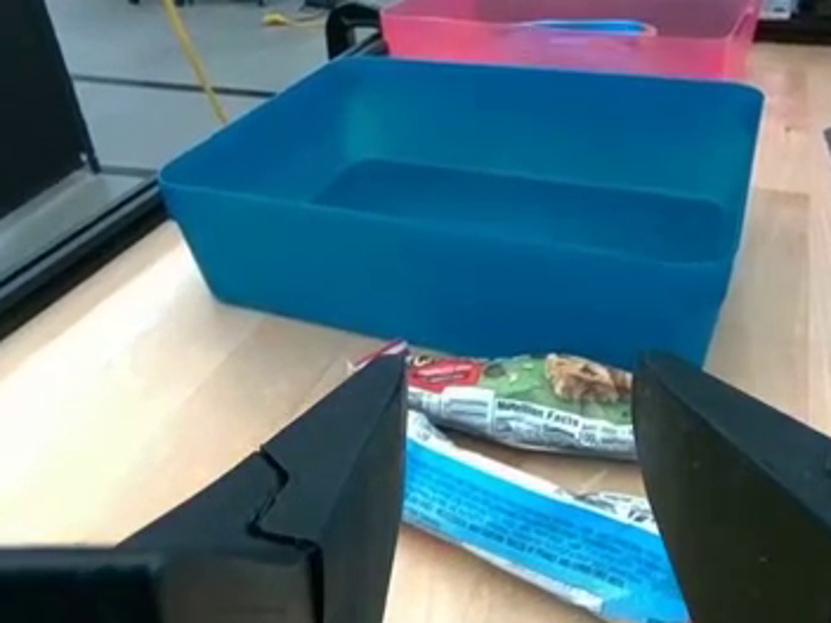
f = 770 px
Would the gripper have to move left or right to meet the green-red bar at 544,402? right
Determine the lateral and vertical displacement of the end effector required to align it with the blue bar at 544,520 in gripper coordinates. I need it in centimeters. 2.0cm right; 10.2cm down
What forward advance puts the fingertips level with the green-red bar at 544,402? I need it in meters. roughly 0.145m
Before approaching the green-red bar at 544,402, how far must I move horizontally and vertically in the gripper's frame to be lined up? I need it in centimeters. 2.6cm right; 9.4cm down
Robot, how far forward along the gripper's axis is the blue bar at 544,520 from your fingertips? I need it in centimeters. roughly 9.2cm
